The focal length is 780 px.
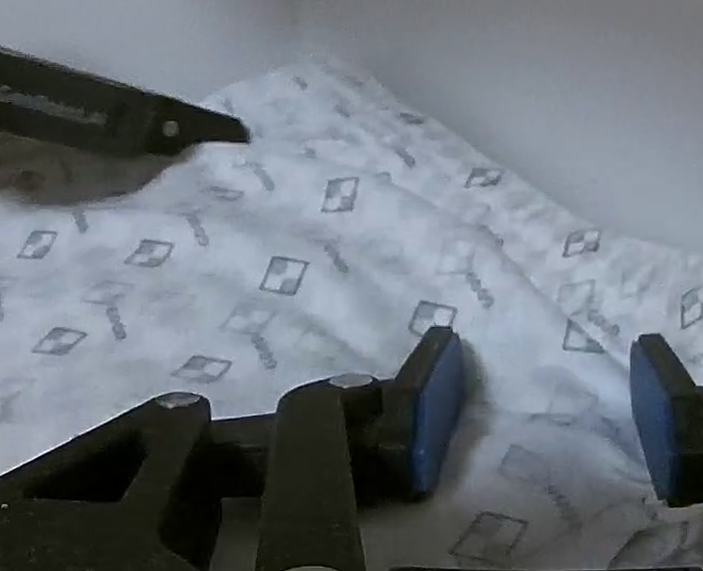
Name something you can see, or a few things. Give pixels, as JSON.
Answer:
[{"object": "garment", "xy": [232, 284]}]

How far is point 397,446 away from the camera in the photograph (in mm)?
98

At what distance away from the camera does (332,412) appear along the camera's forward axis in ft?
0.304

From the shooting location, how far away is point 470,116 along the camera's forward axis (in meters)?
0.229

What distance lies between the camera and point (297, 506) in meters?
0.075

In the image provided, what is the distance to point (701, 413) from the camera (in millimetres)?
93
